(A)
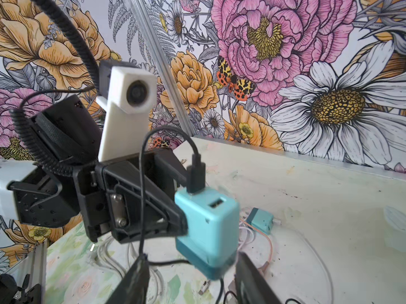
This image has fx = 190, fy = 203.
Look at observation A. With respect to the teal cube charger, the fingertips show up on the left side of the frame.
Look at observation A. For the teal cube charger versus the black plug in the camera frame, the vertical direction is down.
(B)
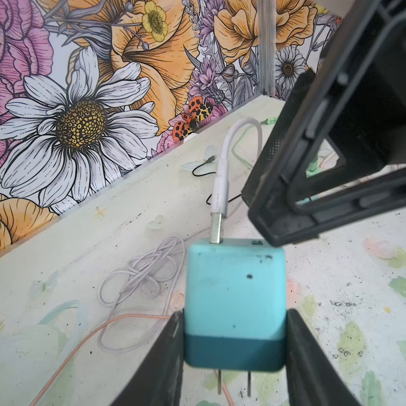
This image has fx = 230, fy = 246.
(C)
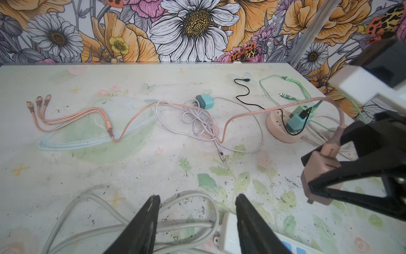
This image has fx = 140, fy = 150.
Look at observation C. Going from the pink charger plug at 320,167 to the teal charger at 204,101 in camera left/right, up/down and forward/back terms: 0.128m left, 0.106m up and 0.245m forward.
